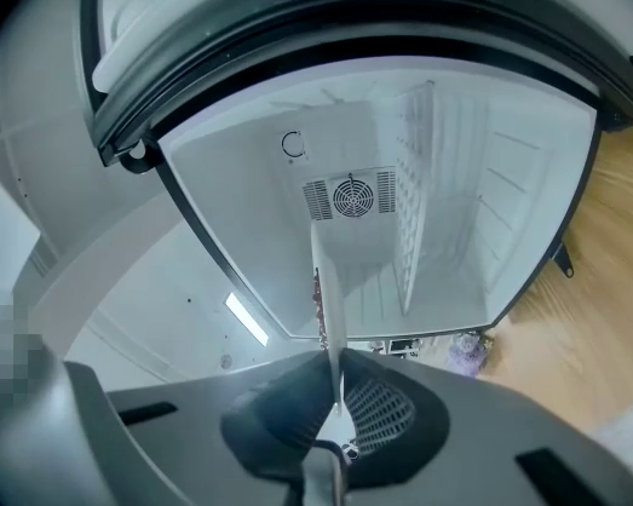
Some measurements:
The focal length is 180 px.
Input: Am I right that the spot at pixel <236, 309> is closer to the camera than the spot at pixel <421, 185>, or not? True or false?
Output: False
Input: Am I right that the spot at pixel <208, 231> is closer to the camera than the spot at pixel <252, 177>, or not? True or false?
Output: True
Input: Am I right that the spot at pixel <404, 305> is closer to the camera than the spot at pixel <232, 243>, or not? True or false?
Output: False
Input: distance camera the spot at pixel <298, 279>
Output: About 15 in
Input: If you measured straight from the spot at pixel <421, 185> to the spot at pixel <404, 305> with a ruler, what would you get?
Output: About 9 in
